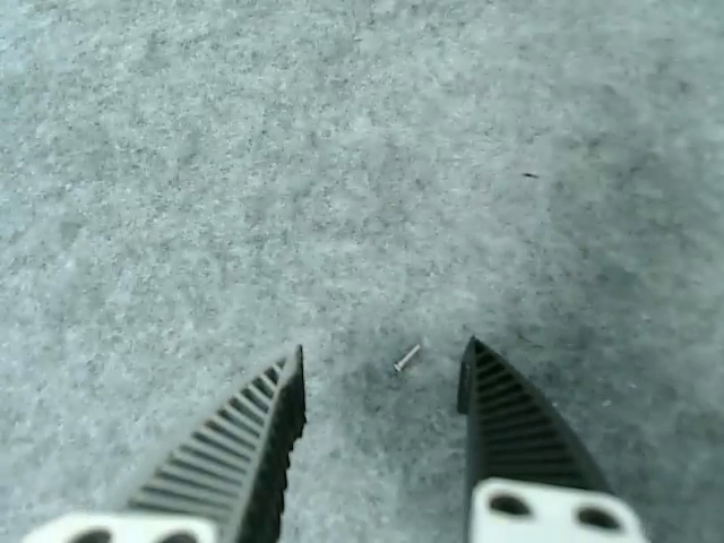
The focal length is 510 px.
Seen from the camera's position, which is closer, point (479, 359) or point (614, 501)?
point (614, 501)

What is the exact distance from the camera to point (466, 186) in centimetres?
15.9

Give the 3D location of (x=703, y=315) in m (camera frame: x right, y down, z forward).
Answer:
(0.093, 0.011, 0.138)

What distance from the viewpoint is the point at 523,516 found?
0.07 m

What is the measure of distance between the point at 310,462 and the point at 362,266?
59 mm

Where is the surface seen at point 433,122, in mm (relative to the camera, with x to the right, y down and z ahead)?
(24, -49, 166)

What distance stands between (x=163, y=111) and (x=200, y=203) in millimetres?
40

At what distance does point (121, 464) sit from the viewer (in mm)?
156

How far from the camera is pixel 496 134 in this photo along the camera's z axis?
16.1cm

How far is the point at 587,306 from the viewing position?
0.14 m

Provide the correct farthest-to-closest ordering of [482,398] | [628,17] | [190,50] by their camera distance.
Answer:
[190,50] > [628,17] > [482,398]

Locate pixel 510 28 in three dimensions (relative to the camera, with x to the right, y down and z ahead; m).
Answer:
(0.050, -0.081, 0.169)

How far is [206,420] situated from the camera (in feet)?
0.33

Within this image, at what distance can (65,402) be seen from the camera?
164mm

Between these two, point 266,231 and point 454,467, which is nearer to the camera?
point 454,467

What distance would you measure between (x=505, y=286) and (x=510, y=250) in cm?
1.1

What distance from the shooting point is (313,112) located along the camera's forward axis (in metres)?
0.17

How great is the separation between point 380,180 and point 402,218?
0.050 feet

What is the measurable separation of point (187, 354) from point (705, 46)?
18.7 centimetres

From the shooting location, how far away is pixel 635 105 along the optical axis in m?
0.16

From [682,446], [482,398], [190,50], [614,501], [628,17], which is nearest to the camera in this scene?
[614,501]

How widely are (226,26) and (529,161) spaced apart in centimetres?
12.1

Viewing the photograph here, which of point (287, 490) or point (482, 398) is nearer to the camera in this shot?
point (482, 398)
